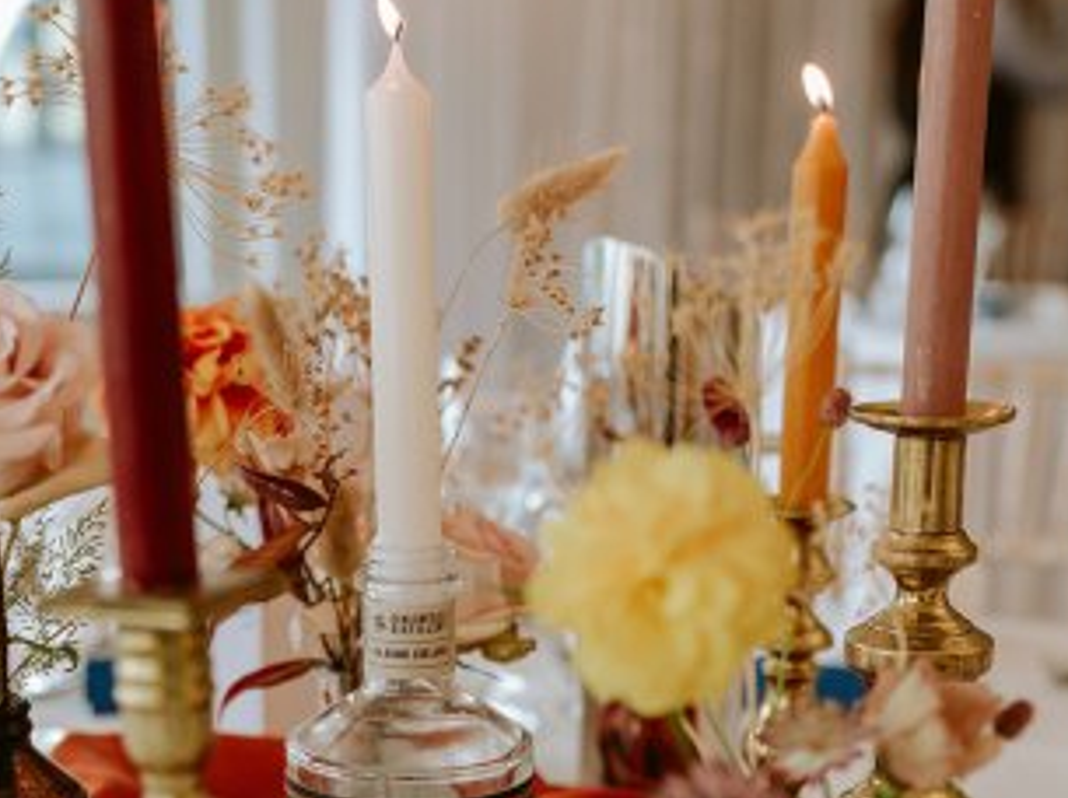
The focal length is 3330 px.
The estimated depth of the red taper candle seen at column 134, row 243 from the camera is 1015 millimetres.
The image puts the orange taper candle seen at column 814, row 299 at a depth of 1325 millimetres.
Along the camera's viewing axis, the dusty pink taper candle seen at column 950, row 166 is 1268 millimetres out.
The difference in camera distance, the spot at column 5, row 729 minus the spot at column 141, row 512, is 259 millimetres.
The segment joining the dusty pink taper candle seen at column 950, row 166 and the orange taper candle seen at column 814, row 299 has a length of 83 millimetres.
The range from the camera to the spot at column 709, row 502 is 1038 millimetres.
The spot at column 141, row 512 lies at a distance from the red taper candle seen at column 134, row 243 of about 83 millimetres.
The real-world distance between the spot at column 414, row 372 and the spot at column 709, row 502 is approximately 172 millimetres.
